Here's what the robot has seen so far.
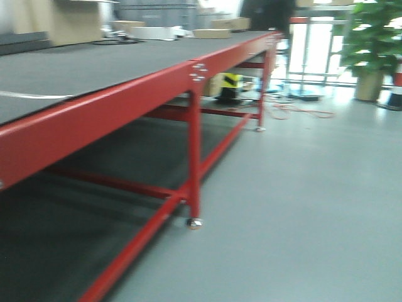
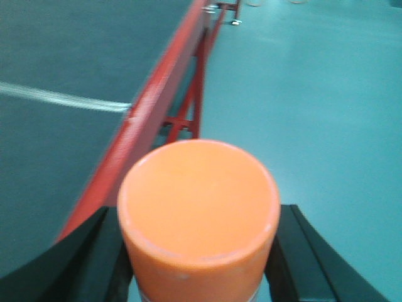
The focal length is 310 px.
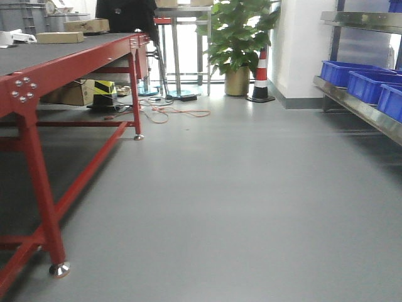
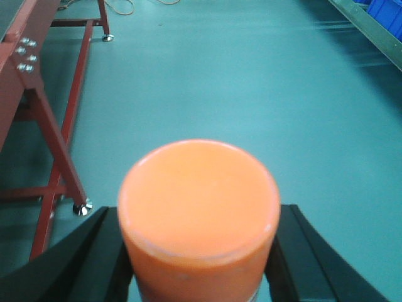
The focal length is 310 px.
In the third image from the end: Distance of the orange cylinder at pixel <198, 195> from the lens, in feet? 0.3
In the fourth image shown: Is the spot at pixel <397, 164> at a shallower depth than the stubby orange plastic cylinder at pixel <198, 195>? no
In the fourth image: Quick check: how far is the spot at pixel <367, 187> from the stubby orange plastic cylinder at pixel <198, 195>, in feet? 4.9
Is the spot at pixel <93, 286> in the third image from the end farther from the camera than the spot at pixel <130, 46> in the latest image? no
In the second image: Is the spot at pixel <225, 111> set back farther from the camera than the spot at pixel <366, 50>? no
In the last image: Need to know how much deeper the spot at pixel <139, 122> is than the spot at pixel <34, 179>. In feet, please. 0.8
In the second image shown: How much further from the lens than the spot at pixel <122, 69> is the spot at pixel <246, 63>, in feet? 4.9
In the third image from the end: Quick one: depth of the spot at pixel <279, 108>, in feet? 6.1
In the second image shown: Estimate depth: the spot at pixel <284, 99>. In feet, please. 6.3
